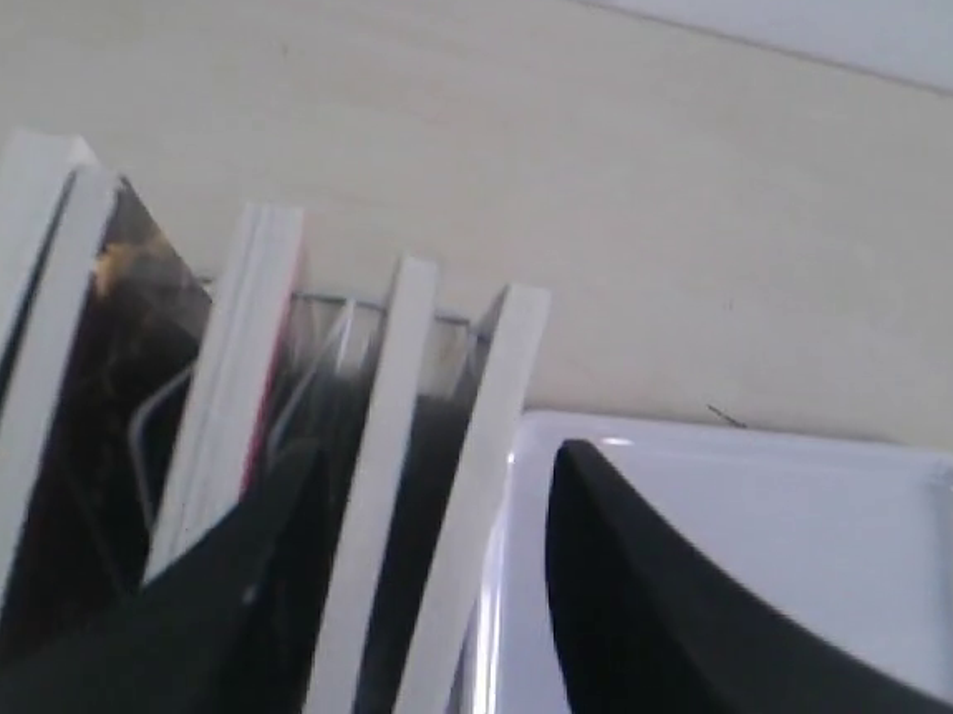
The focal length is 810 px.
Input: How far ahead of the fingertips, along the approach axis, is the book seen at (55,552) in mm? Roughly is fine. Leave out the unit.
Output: 66
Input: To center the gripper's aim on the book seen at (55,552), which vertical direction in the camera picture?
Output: down
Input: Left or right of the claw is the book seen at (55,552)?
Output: left
